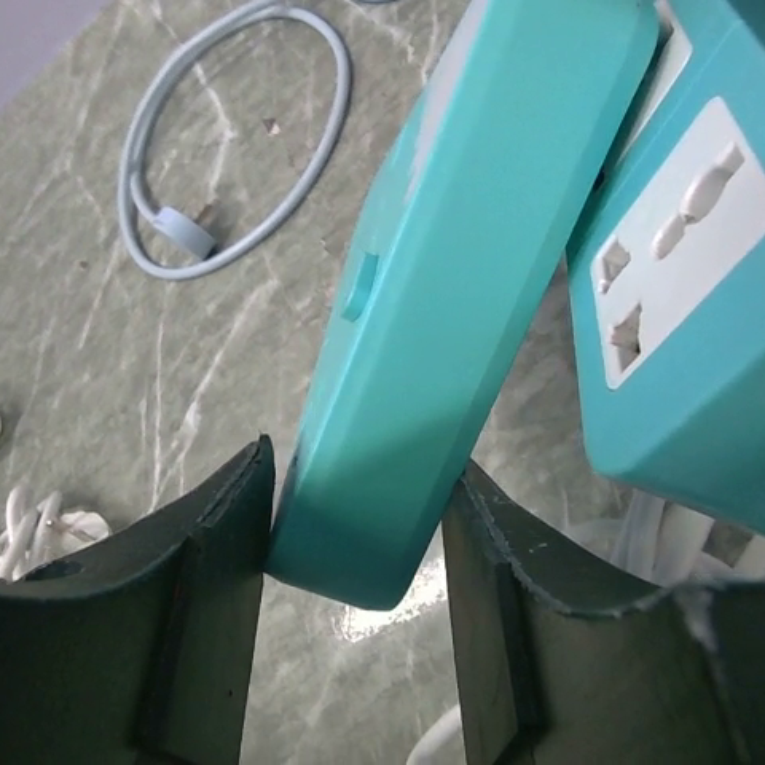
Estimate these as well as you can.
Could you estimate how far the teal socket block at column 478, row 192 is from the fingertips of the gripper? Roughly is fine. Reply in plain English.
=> Estimated at 69 mm.
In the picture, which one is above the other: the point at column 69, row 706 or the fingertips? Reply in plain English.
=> In the picture, the fingertips are above the point at column 69, row 706.
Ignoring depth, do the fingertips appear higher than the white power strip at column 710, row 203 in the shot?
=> No.
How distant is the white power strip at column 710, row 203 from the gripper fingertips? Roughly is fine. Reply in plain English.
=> 96 mm from the fingertips.
